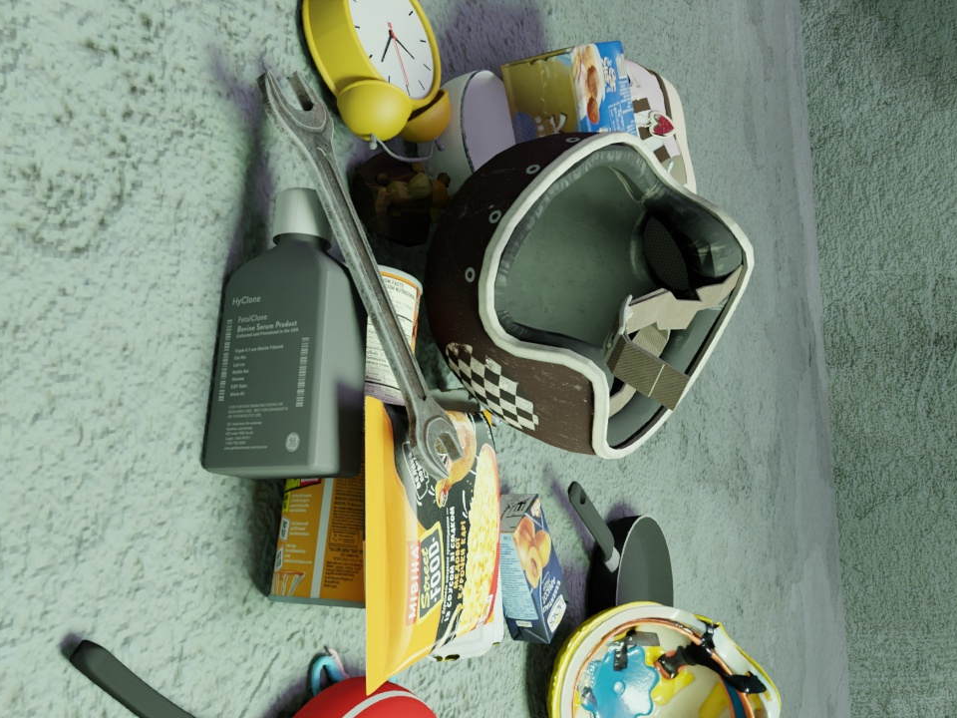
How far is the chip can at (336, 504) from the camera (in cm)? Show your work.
Opposite edges: (381, 265), (314, 605)
True span across the view ≈ 22.7 cm
Span in pixels = √((381 - 314)² + (605 - 265)²) = 347 px
Focal length ≈ 910 px
Depth = focal length · true span / span in pixels = 910 · 22.7 / 347 = 59.5 cm
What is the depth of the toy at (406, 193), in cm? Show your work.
Opposite edges: (350, 176), (440, 213)
True span across the view ≈ 7.4 cm
Span in pixels = √((440 - 350)² + (213 - 176)²) = 97 px
Depth = focal length · true span / span in pixels = 910 · 7.4 / 97 = 69.4 cm
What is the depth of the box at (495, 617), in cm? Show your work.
Opposite edges: (468, 393), (464, 659)
True span across the view ≈ 21.0 cm
Span in pixels = √((468 - 464)² + (659 - 393)²) = 266 px
Depth = focal length · true span / span in pixels = 910 · 21.0 / 266 = 71.8 cm
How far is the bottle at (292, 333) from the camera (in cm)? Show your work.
Opposite edges: (303, 187), (279, 479)
True span across the view ≈ 17.6 cm
Span in pixels = √((303 - 279)² + (479 - 187)²) = 293 px
Depth = focal length · true span / span in pixels = 910 · 17.6 / 293 = 54.7 cm
